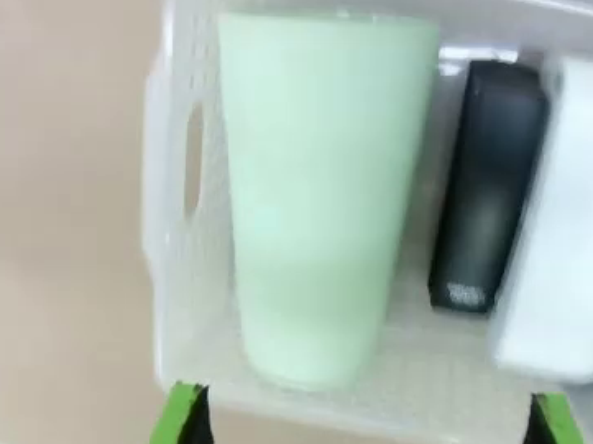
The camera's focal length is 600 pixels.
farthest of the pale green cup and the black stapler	the black stapler
